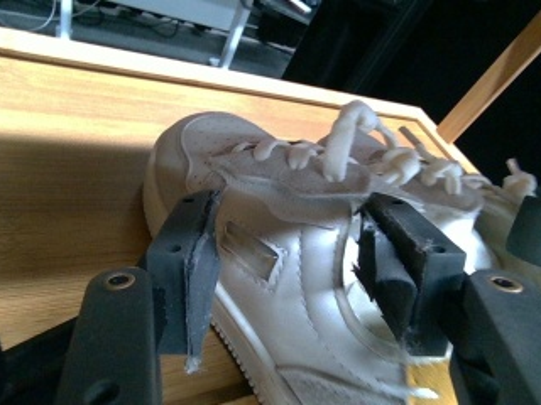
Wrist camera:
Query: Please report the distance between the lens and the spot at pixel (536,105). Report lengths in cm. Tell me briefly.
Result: Somewhere near 99.8 centimeters.
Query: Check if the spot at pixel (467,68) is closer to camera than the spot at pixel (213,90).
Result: no
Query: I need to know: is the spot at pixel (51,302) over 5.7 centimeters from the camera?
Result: yes
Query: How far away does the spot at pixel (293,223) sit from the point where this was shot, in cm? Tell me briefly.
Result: 11.6 centimeters or so.
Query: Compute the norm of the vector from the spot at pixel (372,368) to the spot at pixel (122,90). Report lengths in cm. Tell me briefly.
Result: About 18.6 centimeters, straight-line.
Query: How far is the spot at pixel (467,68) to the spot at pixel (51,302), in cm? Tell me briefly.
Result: They're about 146.9 centimeters apart.
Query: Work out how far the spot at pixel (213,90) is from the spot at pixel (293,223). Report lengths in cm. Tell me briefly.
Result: About 16.0 centimeters, straight-line.
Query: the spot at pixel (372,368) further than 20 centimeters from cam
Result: no
